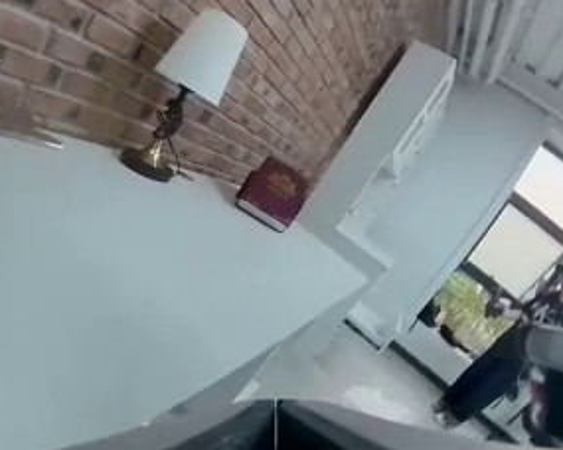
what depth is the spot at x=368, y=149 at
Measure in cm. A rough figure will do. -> 155 centimeters, roughly.
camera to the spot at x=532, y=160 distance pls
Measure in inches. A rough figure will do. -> Depth: 84 inches.
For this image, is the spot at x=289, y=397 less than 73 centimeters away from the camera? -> no
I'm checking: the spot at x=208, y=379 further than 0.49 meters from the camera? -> no
